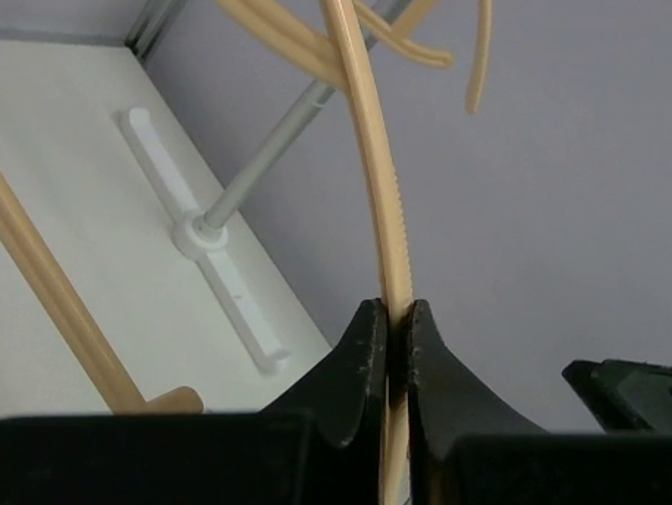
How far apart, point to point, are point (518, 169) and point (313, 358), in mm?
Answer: 337 millimetres
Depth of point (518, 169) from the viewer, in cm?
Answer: 60.3 centimetres
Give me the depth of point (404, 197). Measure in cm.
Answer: 68.8 centimetres
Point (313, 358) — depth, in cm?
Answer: 72.3 centimetres
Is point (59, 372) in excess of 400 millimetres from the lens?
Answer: yes
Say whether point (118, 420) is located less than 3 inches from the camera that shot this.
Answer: yes
